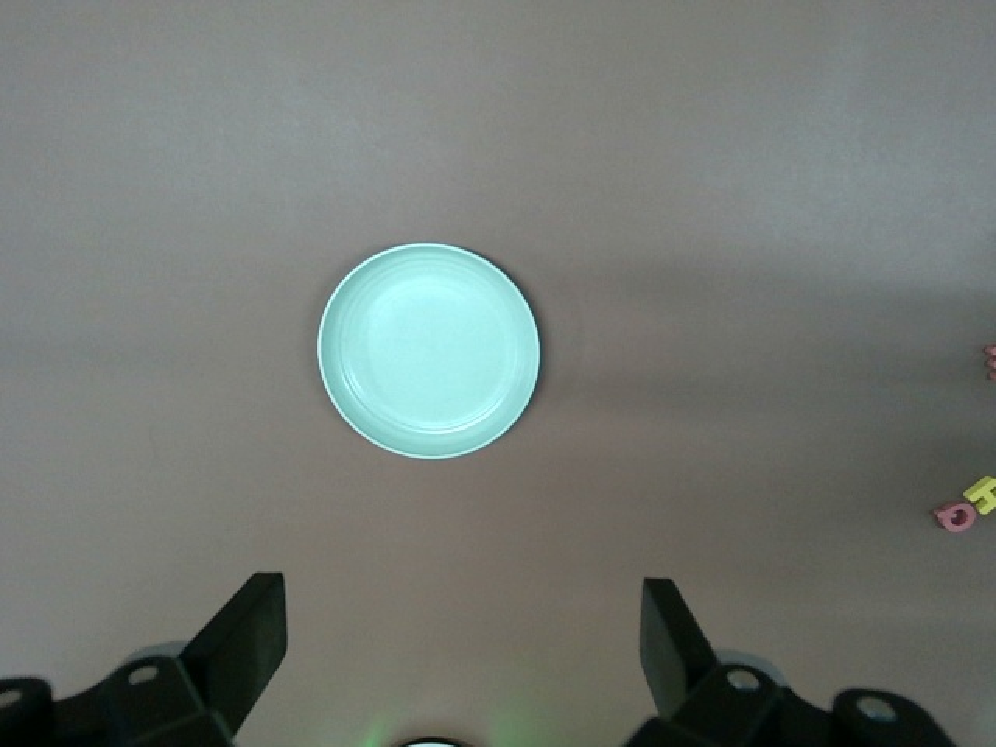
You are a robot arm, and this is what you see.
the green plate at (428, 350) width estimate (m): 0.200
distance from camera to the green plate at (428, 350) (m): 0.562
